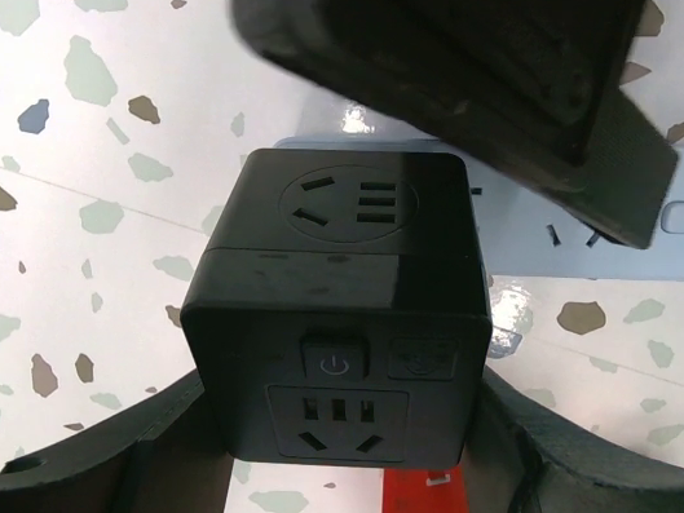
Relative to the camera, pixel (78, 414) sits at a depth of 0.232 m.
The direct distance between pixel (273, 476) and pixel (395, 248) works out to 0.171 m.
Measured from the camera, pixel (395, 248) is 0.101 m away.
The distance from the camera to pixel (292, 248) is 0.102 m.
